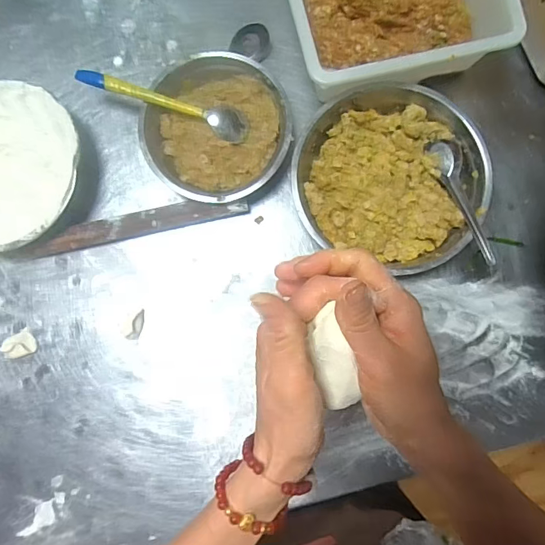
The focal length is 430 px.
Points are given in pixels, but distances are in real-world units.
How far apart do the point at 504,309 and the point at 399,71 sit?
31.0 cm

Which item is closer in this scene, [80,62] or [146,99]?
[146,99]

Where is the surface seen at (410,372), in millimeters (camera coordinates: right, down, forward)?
(72, 53, 223)

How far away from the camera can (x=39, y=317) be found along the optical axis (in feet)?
1.751

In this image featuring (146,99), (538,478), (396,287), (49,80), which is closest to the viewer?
(396,287)

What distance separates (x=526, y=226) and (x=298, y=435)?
47.0cm

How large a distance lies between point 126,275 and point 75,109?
0.754ft

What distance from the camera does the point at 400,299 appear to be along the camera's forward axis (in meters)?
0.240

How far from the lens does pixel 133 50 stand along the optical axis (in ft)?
1.864

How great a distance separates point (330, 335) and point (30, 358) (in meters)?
0.449

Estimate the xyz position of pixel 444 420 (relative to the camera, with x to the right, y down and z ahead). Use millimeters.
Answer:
(94, 81, 232)

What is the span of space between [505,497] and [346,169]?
37.4 cm

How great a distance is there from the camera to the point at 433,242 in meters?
0.491

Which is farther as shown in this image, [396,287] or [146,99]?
[146,99]

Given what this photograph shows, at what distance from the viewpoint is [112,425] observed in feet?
1.711

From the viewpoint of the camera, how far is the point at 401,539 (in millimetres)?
383

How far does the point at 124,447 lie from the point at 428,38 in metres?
0.619

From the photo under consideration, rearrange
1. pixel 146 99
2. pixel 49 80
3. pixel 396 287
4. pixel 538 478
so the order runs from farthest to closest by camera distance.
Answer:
pixel 538 478 → pixel 49 80 → pixel 146 99 → pixel 396 287

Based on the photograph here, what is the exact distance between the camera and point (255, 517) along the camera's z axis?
0.233 meters

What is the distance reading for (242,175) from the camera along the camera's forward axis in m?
0.524

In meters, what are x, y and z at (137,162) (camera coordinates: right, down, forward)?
(-0.175, -0.142, 0.551)

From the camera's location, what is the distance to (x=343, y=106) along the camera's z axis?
0.516m
